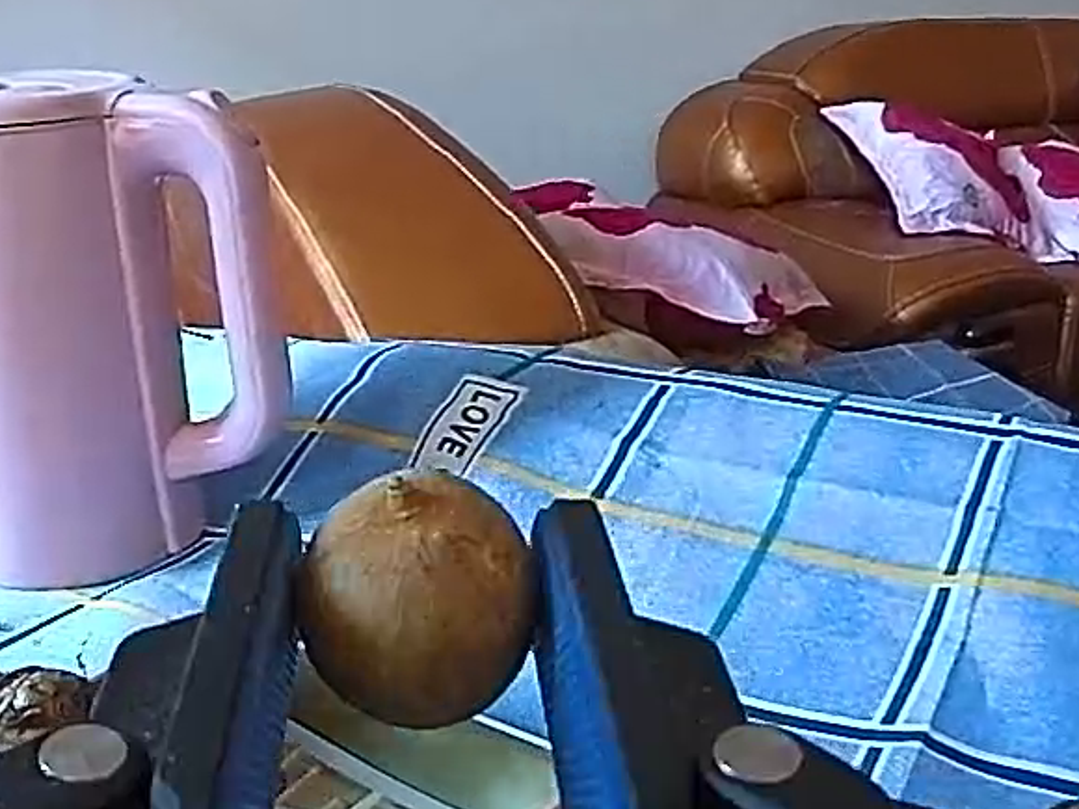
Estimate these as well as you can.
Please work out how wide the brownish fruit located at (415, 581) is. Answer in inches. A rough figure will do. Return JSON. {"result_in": 1}
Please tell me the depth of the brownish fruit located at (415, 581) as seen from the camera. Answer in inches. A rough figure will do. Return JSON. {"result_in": 4}
